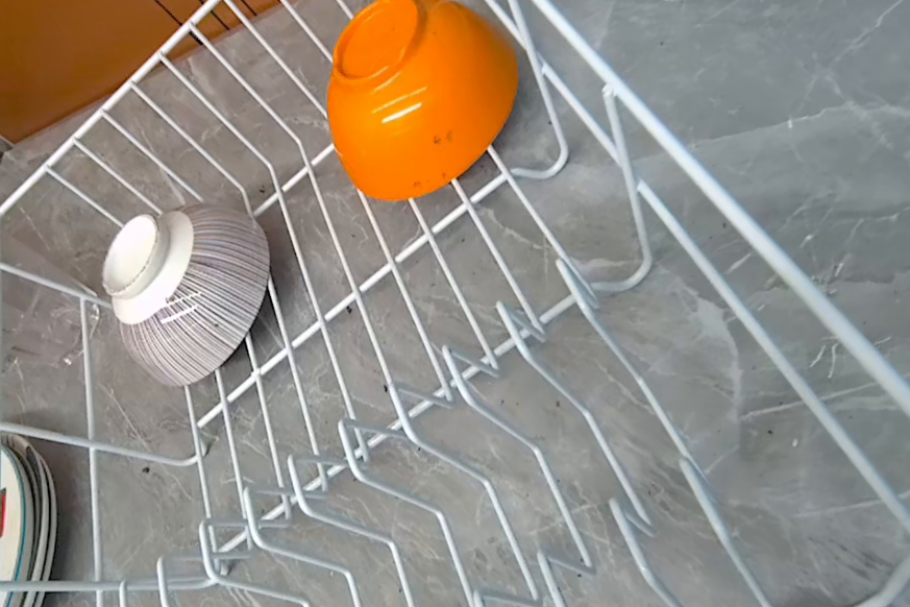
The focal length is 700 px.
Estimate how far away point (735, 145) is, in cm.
32.8
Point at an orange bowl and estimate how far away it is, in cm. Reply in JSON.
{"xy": [421, 90], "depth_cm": 35.7}
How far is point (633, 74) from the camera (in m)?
0.38
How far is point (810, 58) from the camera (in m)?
0.33
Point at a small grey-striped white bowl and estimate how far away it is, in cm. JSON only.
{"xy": [185, 260], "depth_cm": 40.2}
